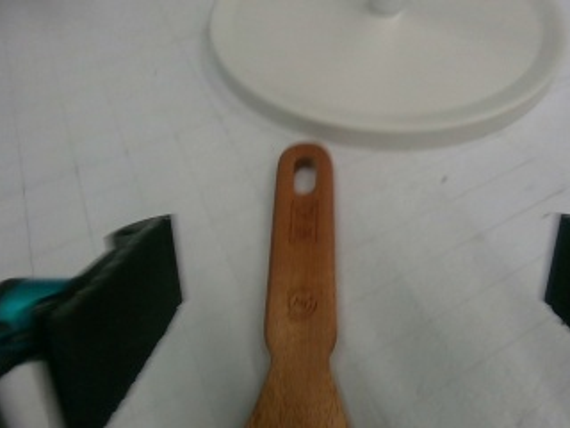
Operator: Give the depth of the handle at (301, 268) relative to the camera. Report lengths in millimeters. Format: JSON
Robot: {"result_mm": 144}
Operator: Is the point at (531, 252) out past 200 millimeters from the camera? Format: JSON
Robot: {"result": false}
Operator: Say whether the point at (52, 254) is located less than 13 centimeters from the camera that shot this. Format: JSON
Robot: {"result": false}
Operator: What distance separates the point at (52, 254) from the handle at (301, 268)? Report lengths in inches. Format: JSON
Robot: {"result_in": 4.0}
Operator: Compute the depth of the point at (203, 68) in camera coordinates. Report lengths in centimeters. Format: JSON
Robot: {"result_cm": 22.8}
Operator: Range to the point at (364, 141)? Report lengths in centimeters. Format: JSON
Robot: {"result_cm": 17.9}
